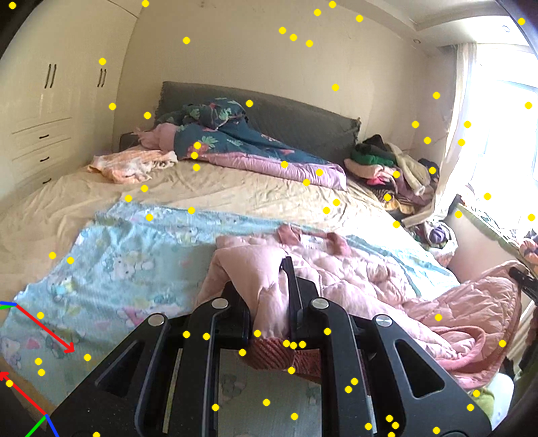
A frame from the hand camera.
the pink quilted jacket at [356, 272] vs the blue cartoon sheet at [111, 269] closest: The blue cartoon sheet
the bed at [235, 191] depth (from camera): 0.9 m
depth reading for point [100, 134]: 1.7 m
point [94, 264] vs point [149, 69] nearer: Point [94, 264]
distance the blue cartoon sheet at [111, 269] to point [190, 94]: 2.0 m
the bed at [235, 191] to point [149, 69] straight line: 2.2 m
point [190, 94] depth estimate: 1.7 m
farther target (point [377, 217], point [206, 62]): Point [206, 62]
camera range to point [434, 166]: 1.7 m
